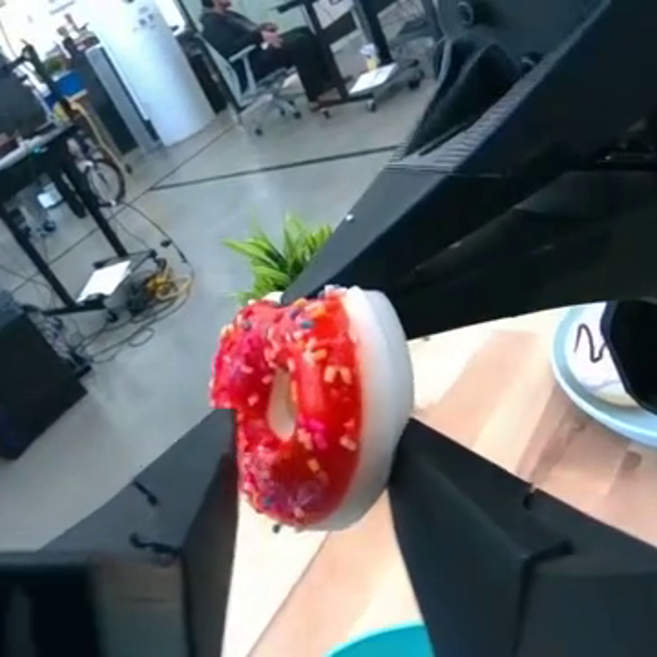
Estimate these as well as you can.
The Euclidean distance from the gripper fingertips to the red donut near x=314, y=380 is 0.021 meters.
